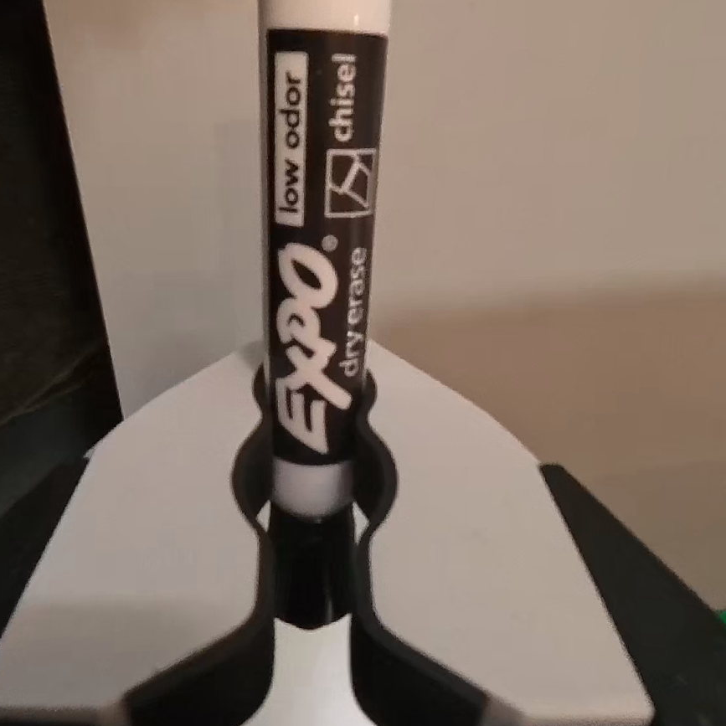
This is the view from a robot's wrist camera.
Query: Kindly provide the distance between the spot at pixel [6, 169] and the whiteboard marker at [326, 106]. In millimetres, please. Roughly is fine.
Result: ~209 mm
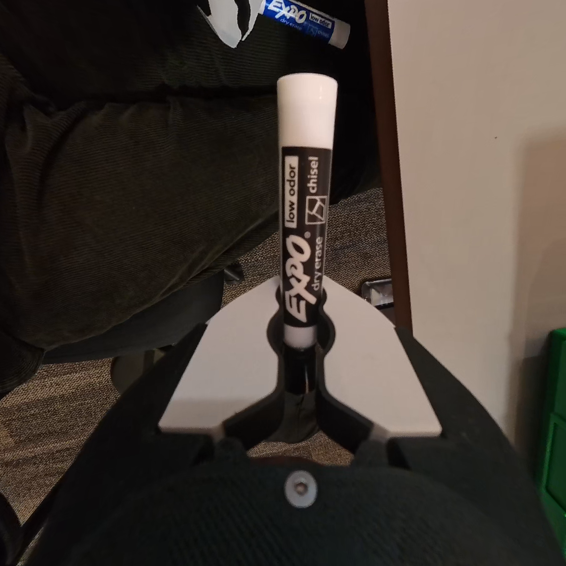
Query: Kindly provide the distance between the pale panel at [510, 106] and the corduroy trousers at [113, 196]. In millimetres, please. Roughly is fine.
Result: ~295 mm
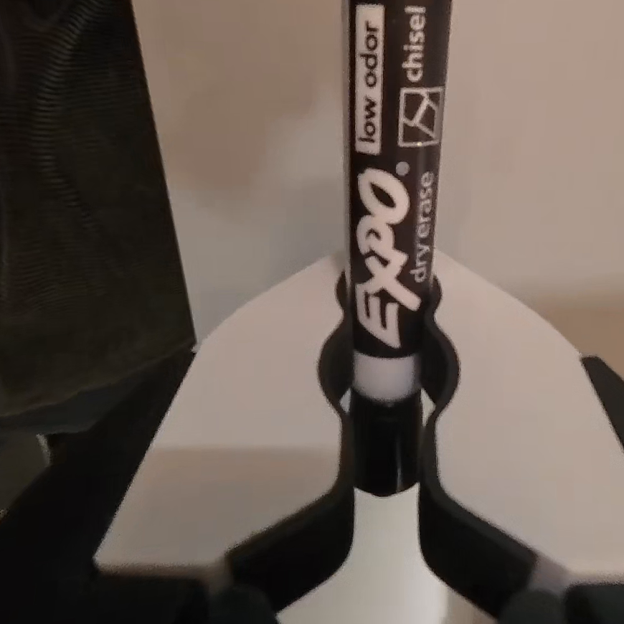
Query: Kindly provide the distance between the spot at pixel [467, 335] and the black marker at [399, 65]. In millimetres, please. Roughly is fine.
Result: ~46 mm
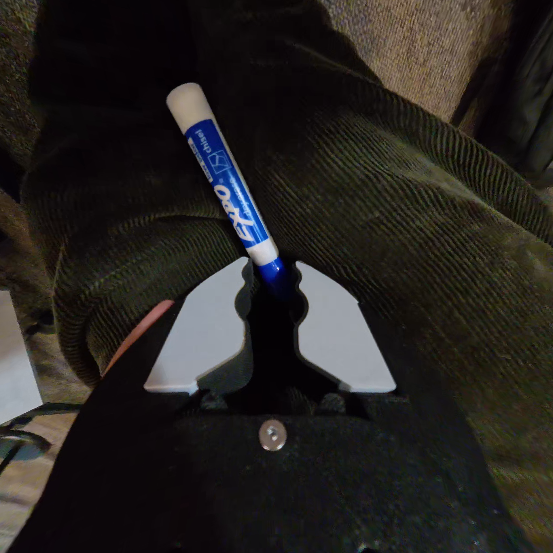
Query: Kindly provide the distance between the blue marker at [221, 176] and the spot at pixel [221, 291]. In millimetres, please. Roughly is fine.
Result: ~56 mm
